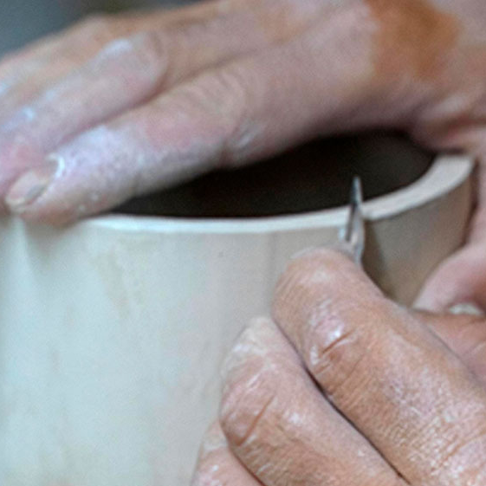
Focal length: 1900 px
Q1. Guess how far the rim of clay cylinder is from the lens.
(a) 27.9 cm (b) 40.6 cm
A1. b

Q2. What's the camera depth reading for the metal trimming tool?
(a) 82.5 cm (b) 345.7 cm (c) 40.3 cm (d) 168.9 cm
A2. c

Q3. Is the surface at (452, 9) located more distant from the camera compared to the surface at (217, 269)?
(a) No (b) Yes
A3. b

